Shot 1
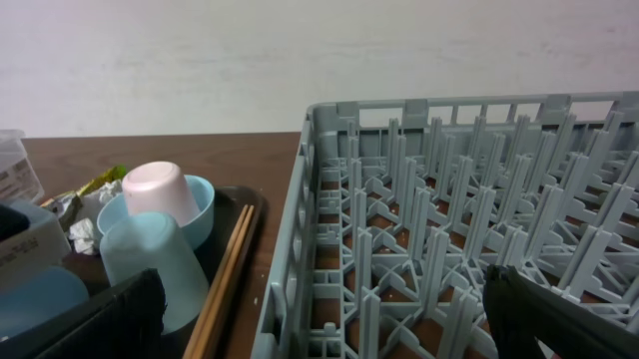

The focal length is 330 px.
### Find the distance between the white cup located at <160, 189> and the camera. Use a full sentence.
The camera is separated from the white cup located at <160, 189> by 31.1 cm.

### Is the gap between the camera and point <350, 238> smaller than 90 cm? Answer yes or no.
yes

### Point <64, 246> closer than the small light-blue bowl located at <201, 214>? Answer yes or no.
yes

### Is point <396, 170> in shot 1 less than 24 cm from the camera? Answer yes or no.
no

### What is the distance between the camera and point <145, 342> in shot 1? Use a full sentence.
Measured from the camera, point <145, 342> in shot 1 is 8.7 cm away.

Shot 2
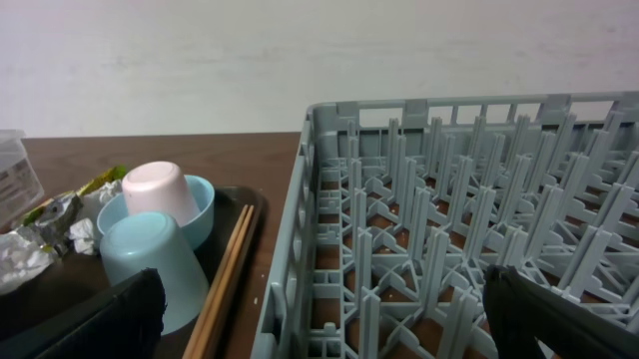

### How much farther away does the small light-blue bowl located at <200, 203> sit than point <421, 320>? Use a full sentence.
The depth gap between point <421, 320> and the farther small light-blue bowl located at <200, 203> is 10.8 cm.

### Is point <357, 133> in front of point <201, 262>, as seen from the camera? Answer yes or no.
no

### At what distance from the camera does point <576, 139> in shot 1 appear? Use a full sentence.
The distance between the lens and point <576, 139> in shot 1 is 41.7 cm.

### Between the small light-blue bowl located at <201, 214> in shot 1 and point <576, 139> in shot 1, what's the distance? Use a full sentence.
A straight line from the small light-blue bowl located at <201, 214> in shot 1 to point <576, 139> in shot 1 would be 47.4 cm long.

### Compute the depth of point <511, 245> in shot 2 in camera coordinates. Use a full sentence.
The z-distance from the camera to point <511, 245> in shot 2 is 27.6 cm.

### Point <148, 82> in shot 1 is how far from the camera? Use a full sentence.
Relative to the camera, point <148, 82> in shot 1 sits at a depth of 58.5 cm.

